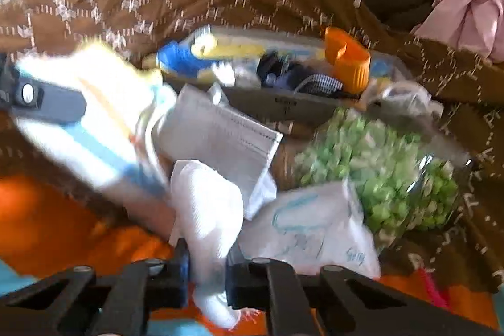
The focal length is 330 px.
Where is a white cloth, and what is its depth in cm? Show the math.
Location: (207, 202)
Edges: (206, 165), (206, 317)
Span in the image = 317 - 165 = 152 px
True span ≈ 6.8 cm
Depth = focal length · true span / span in the image = 330 · 6.8 / 152 = 14.8 cm
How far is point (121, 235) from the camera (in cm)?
21.8
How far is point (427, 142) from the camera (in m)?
0.240
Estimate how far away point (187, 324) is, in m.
0.164
